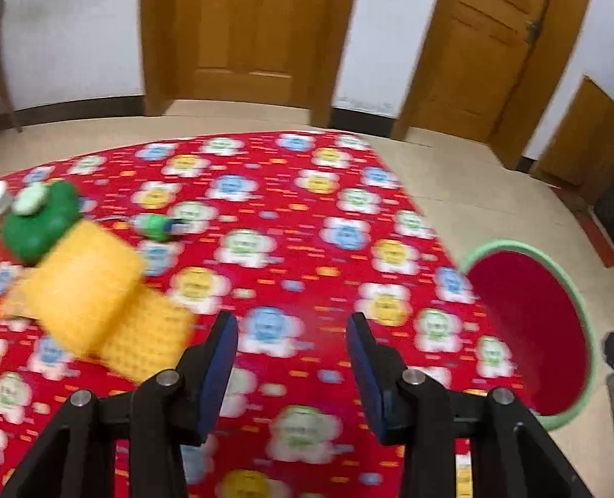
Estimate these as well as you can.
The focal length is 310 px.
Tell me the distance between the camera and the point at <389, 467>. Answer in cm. Close to 14.7 cm.
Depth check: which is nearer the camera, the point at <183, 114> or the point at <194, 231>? The closer one is the point at <194, 231>.
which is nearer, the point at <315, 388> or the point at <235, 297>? The point at <315, 388>.
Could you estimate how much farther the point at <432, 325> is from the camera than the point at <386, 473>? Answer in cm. That's about 7.1 cm.
